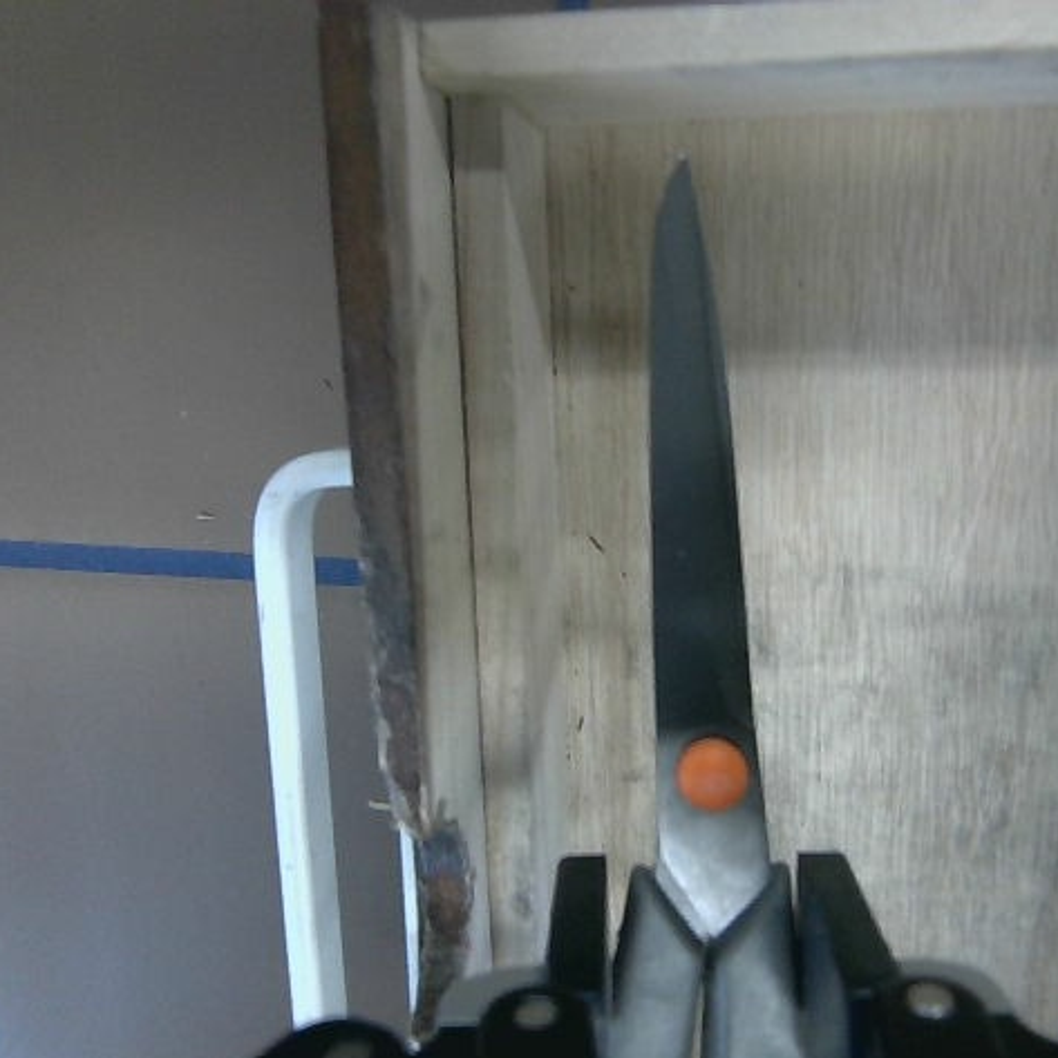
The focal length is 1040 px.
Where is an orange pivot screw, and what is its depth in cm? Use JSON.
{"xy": [712, 772], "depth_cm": 14.6}
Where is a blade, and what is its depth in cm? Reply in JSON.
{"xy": [712, 848], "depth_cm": 14.8}
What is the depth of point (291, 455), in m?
0.36
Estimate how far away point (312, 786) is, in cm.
22.4
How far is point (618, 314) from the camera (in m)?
0.23
